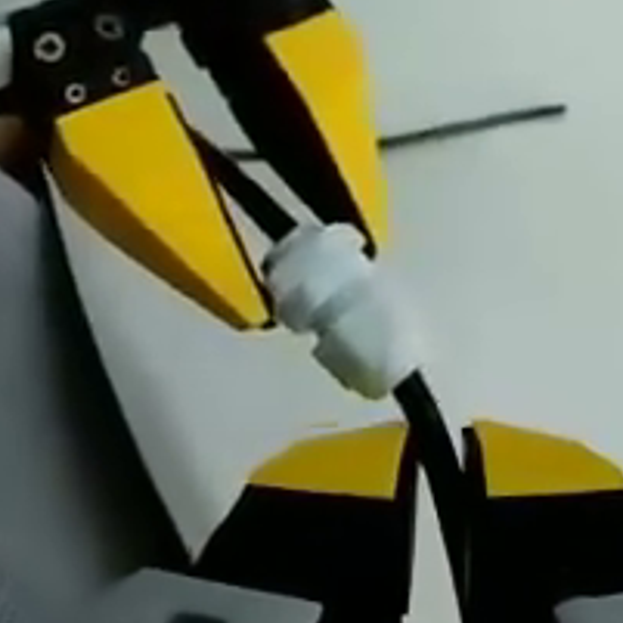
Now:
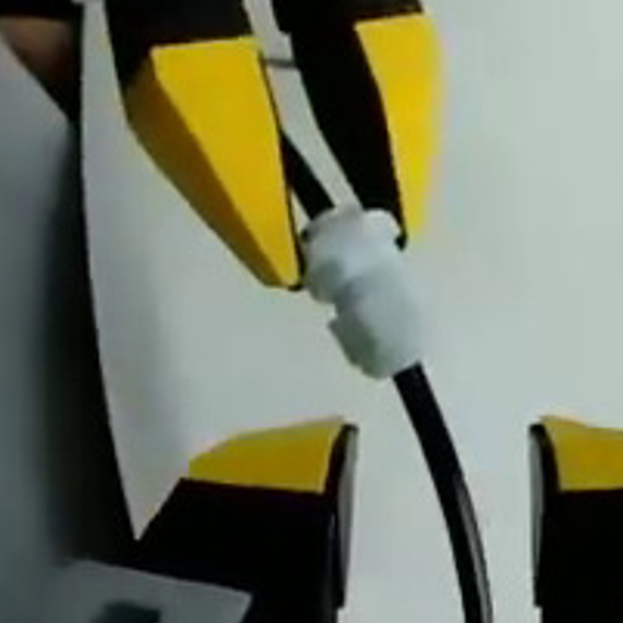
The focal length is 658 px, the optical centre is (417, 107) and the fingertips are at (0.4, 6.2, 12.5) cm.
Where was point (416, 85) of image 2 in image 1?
[342, 84]
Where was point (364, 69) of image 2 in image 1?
[284, 82]
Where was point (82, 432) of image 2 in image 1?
[125, 489]
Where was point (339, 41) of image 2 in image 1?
[254, 61]
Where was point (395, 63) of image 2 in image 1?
[314, 67]
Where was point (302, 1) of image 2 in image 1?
[208, 32]
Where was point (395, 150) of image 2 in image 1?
[337, 156]
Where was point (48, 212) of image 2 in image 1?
[41, 296]
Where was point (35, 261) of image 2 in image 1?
[40, 345]
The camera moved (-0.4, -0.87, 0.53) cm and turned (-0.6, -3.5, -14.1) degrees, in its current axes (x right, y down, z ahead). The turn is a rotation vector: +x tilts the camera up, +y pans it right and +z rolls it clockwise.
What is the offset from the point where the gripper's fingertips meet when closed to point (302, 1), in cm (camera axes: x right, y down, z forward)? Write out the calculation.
Match in image 1: (208, 32)
Lens distortion: too large to triangulate
Estimated depth ~ 14.4 cm
Right of the camera = (x - centre x) * depth / focal length = (302 - 417) * 14.4 / 658 = -2.5 cm
Down from the camera = (y - centre y) * depth / focal length = (1 - 107) * 14.4 / 658 = -2.3 cm
Offset = (right, down, depth) - fingertips = (-2.5, -2.3, 14.4) - (0.4, 6.2, 12.5) = (-2.9, -8.5, 1.9) cm
Between the fingers? no
